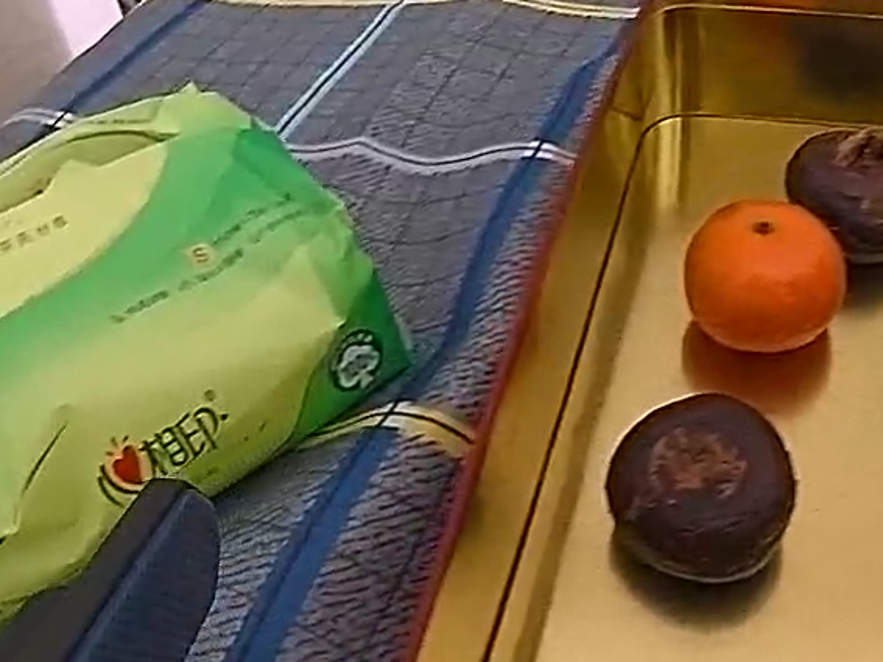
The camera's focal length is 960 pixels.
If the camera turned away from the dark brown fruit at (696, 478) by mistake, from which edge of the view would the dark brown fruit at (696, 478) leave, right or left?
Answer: right
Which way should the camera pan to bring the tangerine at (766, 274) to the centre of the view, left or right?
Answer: right
